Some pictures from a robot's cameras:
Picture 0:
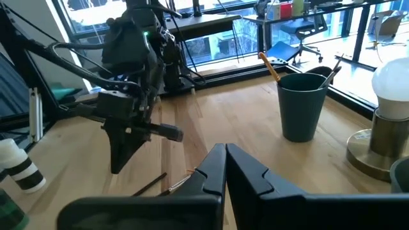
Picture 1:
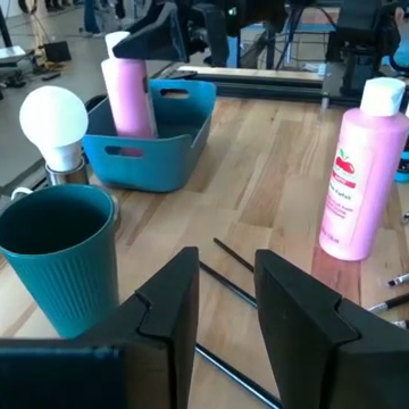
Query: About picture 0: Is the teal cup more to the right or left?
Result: Right.
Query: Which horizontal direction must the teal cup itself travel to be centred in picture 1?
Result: Right.
